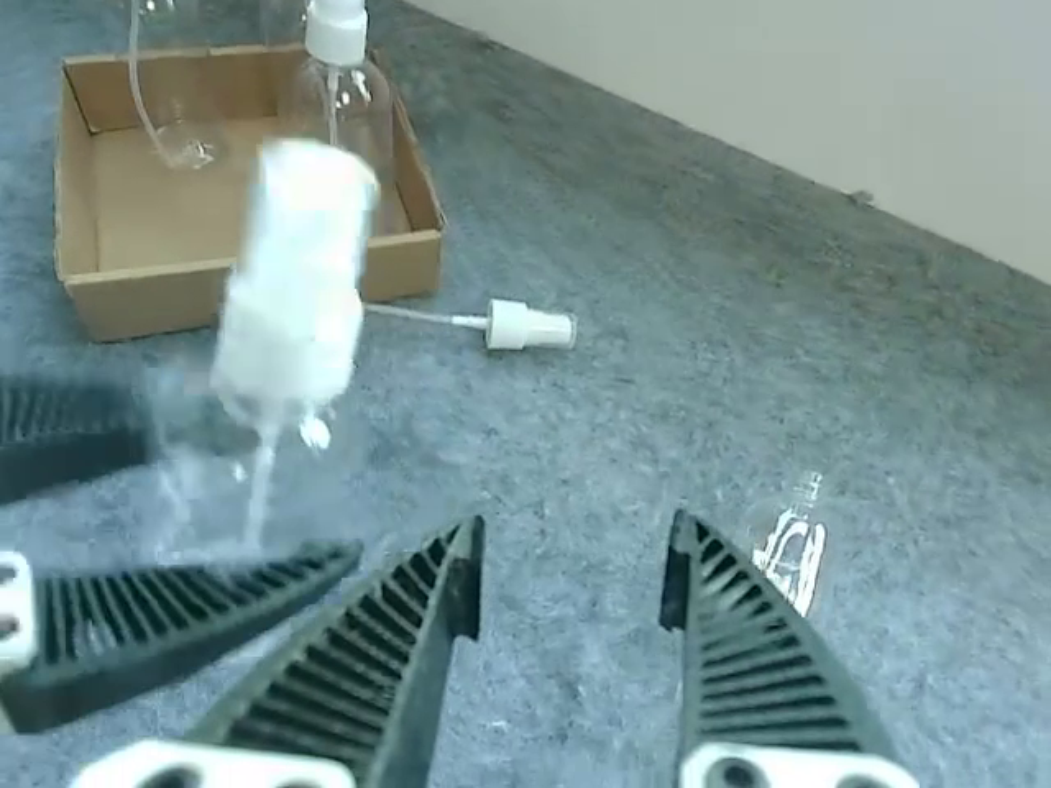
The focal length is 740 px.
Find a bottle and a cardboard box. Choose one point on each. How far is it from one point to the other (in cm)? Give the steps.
Bottle: at (169, 91), depth ≈ 35.7 cm
Cardboard box: at (148, 233), depth ≈ 35.4 cm
Difference in the image plane ≈ 7.0 cm
Depth difference = 35.7 - 35.4 = 0.3 cm
Distance = √(difference in the image plane² + depth difference²) = √(7.0² + 0.3²) = 7.0 cm
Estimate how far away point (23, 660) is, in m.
0.117
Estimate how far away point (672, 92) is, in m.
0.465
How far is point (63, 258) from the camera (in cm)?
29.3
